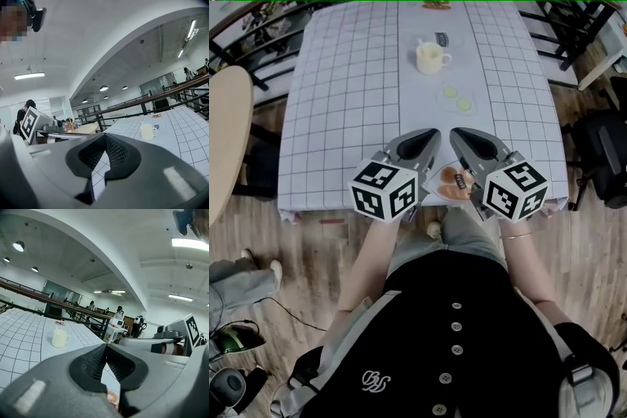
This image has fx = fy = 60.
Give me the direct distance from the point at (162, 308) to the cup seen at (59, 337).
5.07 meters

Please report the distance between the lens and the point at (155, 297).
3.69 meters

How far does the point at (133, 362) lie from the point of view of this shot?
0.06 meters

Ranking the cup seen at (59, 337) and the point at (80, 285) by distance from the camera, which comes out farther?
the point at (80, 285)

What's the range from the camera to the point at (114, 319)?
2.18 meters

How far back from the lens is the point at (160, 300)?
3.50 meters

